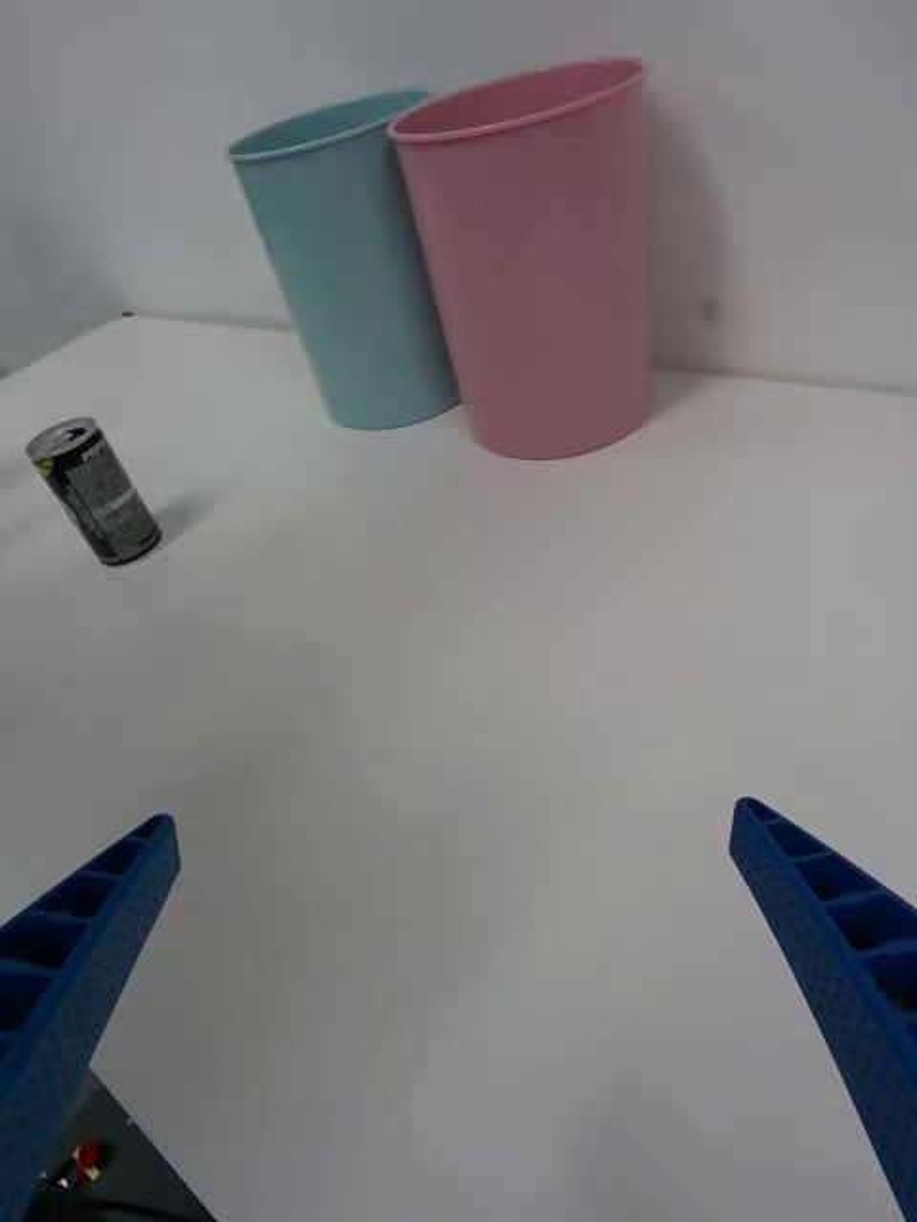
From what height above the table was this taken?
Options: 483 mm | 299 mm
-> 299 mm
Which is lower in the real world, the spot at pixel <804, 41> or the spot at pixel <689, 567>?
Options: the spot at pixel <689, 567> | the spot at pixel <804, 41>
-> the spot at pixel <689, 567>
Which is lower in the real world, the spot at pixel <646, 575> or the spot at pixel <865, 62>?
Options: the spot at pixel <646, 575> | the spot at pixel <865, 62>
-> the spot at pixel <646, 575>
